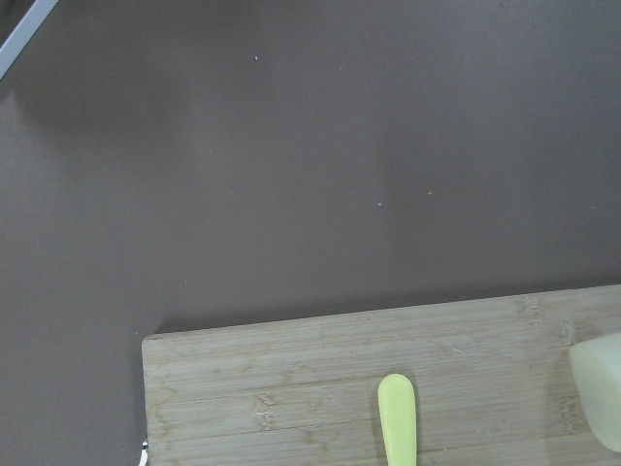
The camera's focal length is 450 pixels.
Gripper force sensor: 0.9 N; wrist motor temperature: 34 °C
1. So how far away from us is the surface at (216, 187) in this picture?
30.8 cm
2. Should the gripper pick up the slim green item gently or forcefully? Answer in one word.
Gently
3. What is the distance between the camera and the surface at (120, 329)?
29.4 cm
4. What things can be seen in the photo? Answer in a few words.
Wooden board, green handle-like item, pale object, dark surface
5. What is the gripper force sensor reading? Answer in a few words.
0.9 N
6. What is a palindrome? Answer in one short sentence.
A palindrome is a word or phrase that reads the same forwards and backwards.
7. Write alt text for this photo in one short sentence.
A light wooden board with a lime-green item and a pale object rests on a dark grey surface.
